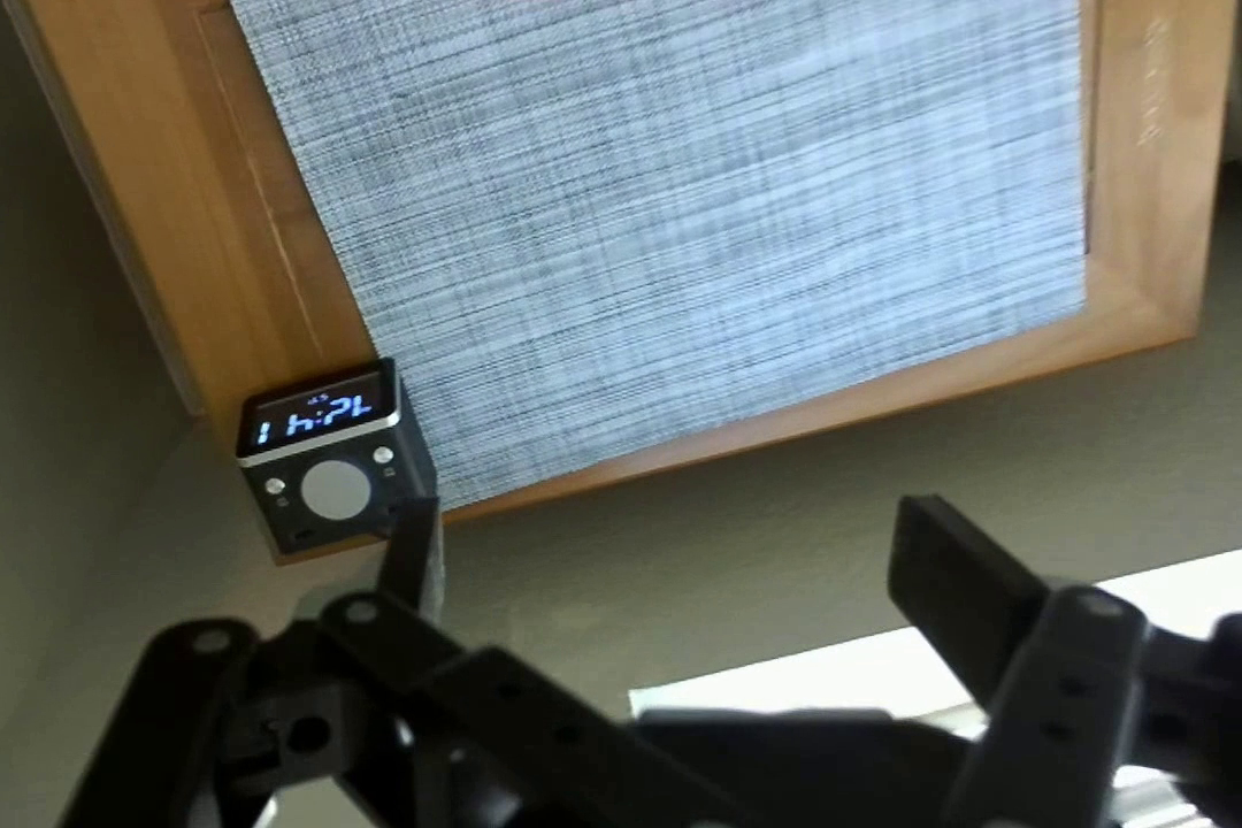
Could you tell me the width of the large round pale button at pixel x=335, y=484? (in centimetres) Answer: 4.0
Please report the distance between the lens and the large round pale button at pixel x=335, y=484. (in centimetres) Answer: 49.0
